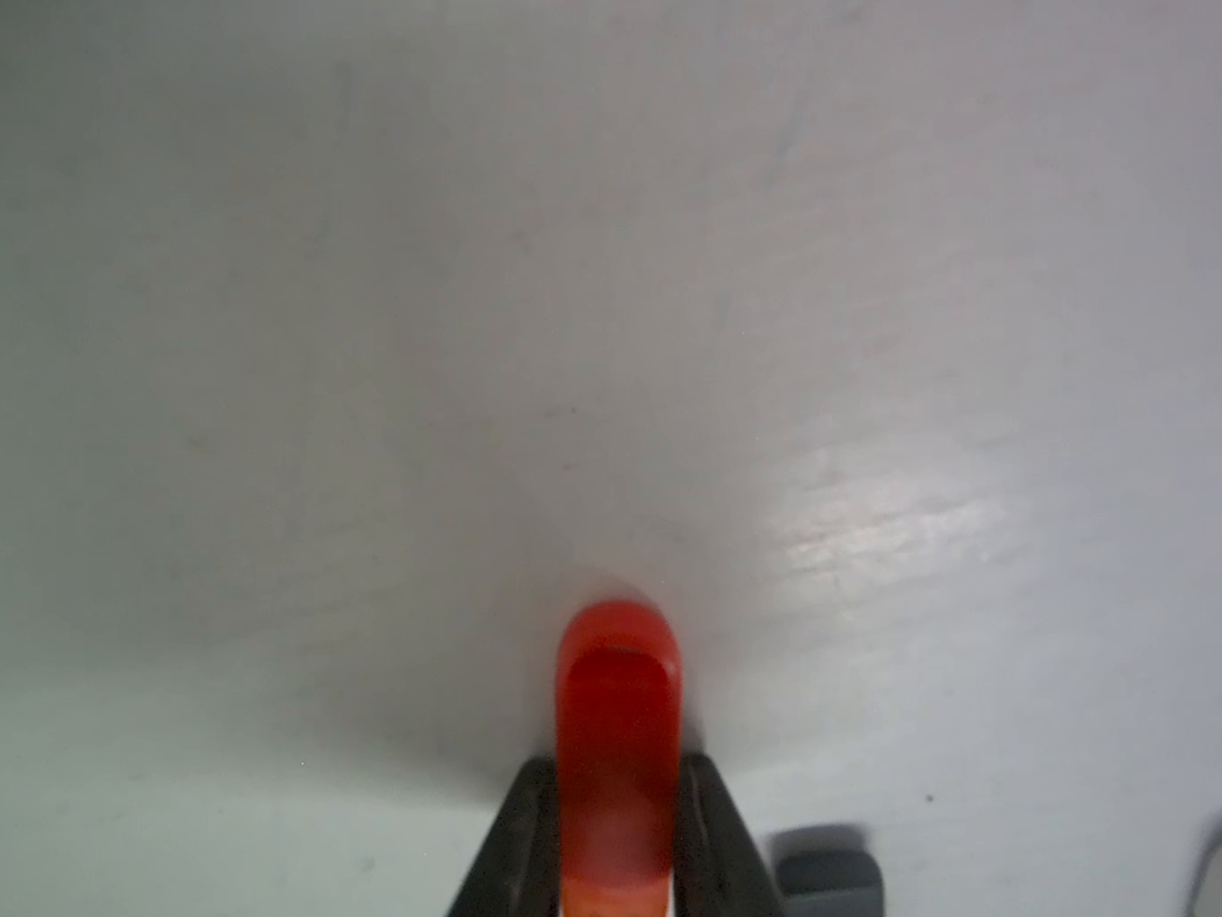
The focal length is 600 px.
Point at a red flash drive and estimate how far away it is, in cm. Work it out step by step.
Location: (615, 687)
Edges: (558, 782), (677, 782)
Apparent span = 677 - 558 = 119 px
Actual span ≈ 1.6 cm
Distance from the camera = focal length · actual span / apparent span = 600 · 1.6 / 119 = 8.1 cm
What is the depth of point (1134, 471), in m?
0.07
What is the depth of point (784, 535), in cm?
7.7
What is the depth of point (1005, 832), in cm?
9.8
